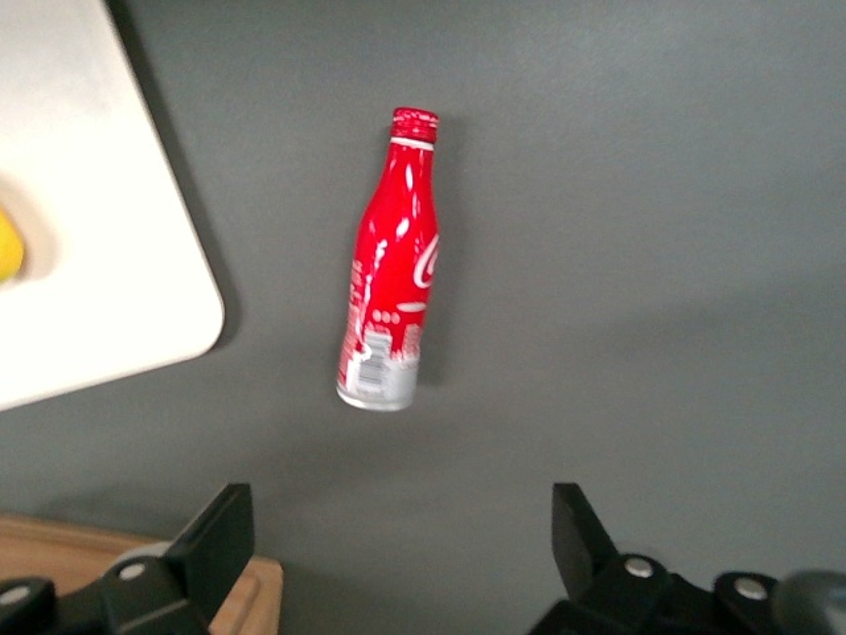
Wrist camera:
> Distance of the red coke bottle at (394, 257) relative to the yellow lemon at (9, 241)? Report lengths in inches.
10.2 in
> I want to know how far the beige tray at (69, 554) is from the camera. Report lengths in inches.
15.3 in
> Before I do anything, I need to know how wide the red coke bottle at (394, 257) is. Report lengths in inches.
1.9 in
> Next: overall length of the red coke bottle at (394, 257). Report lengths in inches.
7.3 in
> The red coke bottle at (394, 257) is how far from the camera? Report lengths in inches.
12.0 in
